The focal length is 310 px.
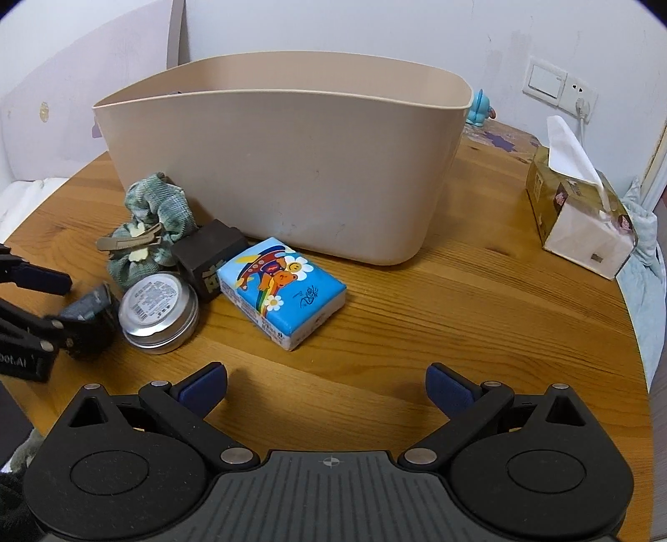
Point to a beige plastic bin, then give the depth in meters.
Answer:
(292,166), 0.157 meters

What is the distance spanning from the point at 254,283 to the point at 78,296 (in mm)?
160

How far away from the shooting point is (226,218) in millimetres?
207

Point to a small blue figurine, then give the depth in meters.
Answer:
(480,110), 0.439 meters

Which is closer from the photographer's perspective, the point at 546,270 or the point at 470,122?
the point at 546,270

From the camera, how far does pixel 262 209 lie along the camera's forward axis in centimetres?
19.0

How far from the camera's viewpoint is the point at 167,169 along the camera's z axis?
0.604ft

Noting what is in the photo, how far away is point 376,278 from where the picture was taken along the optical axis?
211mm

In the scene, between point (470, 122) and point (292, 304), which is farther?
point (470, 122)

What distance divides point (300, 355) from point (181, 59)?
0.854 metres

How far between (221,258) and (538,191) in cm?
30.5

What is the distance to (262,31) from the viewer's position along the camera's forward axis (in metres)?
0.500

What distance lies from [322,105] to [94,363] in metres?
0.202

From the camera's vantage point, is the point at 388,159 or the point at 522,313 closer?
the point at 388,159

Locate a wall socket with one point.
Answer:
[579, 95]

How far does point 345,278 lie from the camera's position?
8.22 inches

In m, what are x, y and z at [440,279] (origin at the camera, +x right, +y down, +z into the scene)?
(0.077, -0.009, 0.212)

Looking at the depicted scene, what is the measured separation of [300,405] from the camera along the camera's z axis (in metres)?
0.152

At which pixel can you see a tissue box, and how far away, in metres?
(580,216), 0.202 metres

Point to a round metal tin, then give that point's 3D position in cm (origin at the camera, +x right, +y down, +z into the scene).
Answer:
(159, 311), at (-10.0, 1.0, 16.1)

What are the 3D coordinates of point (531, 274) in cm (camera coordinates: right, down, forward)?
(16.6, -1.5, 22.1)

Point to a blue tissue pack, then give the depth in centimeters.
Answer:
(284, 287), 17.4 centimeters

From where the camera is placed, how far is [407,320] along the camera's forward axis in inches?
7.44
